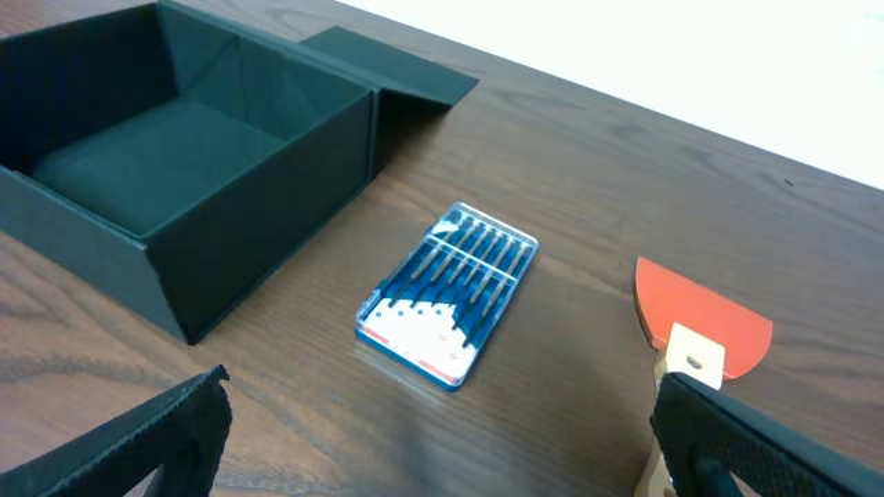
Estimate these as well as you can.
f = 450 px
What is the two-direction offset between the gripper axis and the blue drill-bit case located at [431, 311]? left: 0.5 centimetres and down: 7.9 centimetres
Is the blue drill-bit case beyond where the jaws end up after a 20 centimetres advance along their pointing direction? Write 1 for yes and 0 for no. 0
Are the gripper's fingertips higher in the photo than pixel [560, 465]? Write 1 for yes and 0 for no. 1
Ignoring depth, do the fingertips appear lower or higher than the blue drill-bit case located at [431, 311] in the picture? lower
